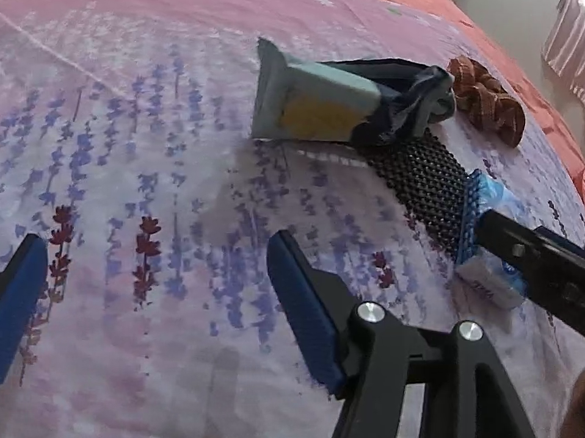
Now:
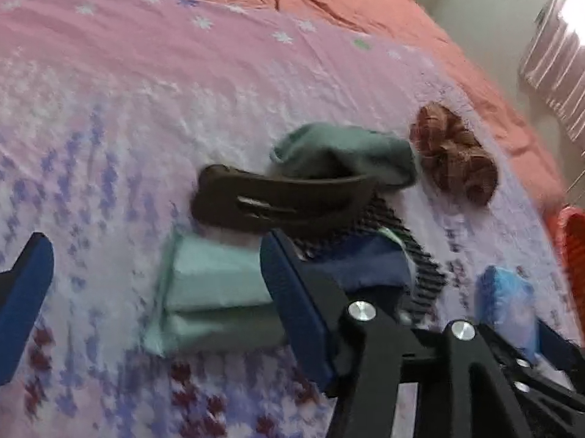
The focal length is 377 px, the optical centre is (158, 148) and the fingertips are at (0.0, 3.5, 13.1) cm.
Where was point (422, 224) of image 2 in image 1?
[463, 152]
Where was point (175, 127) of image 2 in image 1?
[246, 62]
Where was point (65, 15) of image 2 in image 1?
out of view
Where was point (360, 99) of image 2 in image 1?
[399, 53]
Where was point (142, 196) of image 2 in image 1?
[226, 112]
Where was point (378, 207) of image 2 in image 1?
[425, 135]
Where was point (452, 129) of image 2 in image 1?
[481, 77]
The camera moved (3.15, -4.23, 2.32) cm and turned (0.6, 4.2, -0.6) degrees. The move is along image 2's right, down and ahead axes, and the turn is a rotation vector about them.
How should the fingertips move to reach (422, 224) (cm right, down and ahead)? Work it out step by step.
Match in image 1: (463, 152)
Lens distortion: too large to triangulate
Depth by eye ≈ 19.7 cm
Right of the camera ≈ 17.2 cm
Down from the camera ≈ 4.9 cm
Offset = (right, down, depth) − fingertips = (17.2, 4.9, 19.7) − (0.0, 3.5, 13.1) = (17.2, 1.4, 6.6) cm
Between the fingers? no
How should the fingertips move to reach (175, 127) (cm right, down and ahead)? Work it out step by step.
Match in image 1: (246, 62)
Lens distortion: small
Corrected for the turn = (246, 62) rotated by (-0.6, -4.2, 0.6) degrees = (218, 68)
Shift in y = 68 − 127 = -59 px
Pixels from centre = 68 − 148 = -80 px
Depth = (focal length × move down − pixels from centre × move ahead) ÷ shift = (377 × (-4.23) − (-80) × 2.32) ÷ (-59) = (-1594.71 − (-185.6)) ÷ (-59) = -1409.11 ÷ (-59) = 23.9 cm
Right of the camera = (x − centre x) × depth ÷ focal length = (175 − 158) × 23.9 ÷ 377 = 1.1 cm
Down from the camera = (y − centre y) × depth ÷ focal length = (127 − 148) × 23.9 ÷ 377 = -1.3 cm
Offset = (right, down, depth) − fingertips = (1.1, -1.3, 23.9) − (0.0, 3.5, 13.1) = (1.1, -4.8, 10.8) cm
Between the fingers? no
